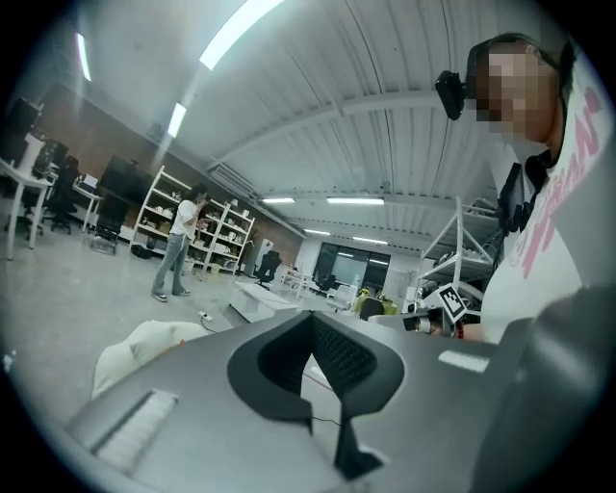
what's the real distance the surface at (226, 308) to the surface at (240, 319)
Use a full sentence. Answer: Measured in 3D, the distance from the surface at (226, 308) to the surface at (240, 319) is 0.33 meters.
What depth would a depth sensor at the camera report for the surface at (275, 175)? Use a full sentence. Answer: The camera sees the surface at (275, 175) at a depth of 3.42 meters.
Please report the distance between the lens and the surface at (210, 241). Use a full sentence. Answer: The depth of the surface at (210, 241) is 3.70 meters.
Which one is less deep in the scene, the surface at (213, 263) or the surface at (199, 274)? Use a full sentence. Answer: Depth-wise, of the surface at (213, 263) and the surface at (199, 274), the nearer is the surface at (199, 274).
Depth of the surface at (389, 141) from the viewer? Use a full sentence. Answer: The camera is separated from the surface at (389, 141) by 1.60 meters.
